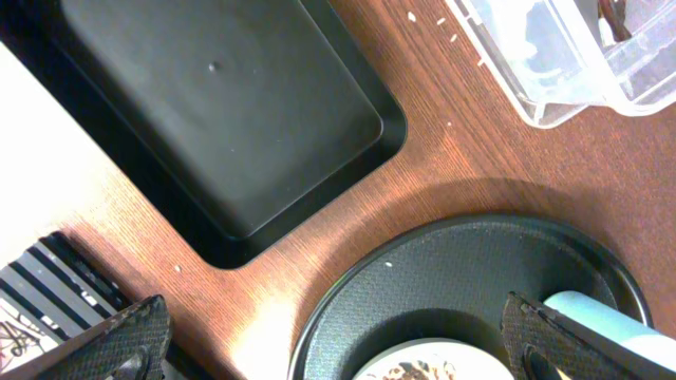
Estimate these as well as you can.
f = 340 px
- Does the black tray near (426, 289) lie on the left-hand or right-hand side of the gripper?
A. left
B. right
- B.
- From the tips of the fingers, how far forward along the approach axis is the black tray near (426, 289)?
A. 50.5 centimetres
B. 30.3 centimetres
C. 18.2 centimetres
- C.
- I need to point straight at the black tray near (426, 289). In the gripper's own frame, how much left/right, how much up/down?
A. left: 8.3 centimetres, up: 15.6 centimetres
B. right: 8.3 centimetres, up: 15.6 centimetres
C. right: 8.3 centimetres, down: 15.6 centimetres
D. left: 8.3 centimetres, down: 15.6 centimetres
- C.
